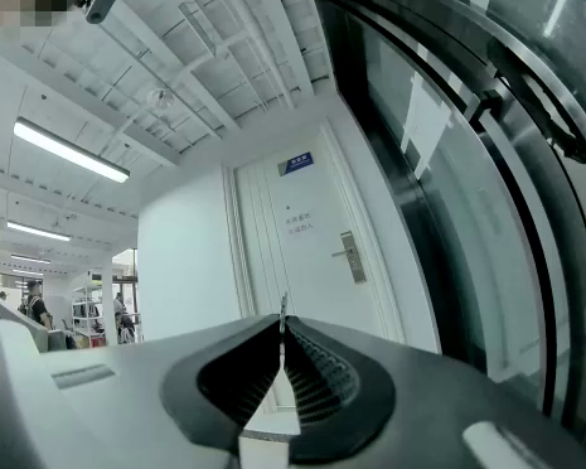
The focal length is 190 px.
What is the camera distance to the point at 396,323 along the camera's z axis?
99.1cm

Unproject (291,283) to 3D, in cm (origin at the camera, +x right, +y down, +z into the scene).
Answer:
(-0.9, 34.1, 131.7)

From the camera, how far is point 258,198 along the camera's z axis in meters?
1.522

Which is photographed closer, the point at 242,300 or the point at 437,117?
the point at 437,117

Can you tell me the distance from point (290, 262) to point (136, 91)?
193.5 centimetres

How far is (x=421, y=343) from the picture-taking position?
3.027 ft

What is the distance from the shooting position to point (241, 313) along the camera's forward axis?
1349 mm

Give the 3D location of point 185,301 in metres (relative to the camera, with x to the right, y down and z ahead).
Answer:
(-0.986, 0.634, 1.586)

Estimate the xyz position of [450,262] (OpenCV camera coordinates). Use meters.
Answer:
(0.853, 0.164, 0.862)

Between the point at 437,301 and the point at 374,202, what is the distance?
700mm

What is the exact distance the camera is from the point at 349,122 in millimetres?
1312

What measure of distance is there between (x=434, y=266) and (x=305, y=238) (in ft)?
2.694

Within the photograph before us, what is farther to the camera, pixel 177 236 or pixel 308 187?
pixel 177 236

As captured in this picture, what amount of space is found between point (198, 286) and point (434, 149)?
1.881 m

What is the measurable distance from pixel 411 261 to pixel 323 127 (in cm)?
116.8

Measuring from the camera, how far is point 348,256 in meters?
1.201

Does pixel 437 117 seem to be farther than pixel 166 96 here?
No

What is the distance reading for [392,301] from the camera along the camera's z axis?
1017mm

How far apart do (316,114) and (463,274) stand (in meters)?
1.538

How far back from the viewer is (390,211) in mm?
1119

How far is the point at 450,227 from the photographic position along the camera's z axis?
75.9 cm

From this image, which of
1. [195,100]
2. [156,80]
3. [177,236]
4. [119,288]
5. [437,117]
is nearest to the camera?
[437,117]

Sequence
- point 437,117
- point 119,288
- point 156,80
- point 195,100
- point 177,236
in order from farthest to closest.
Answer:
point 119,288
point 177,236
point 195,100
point 156,80
point 437,117
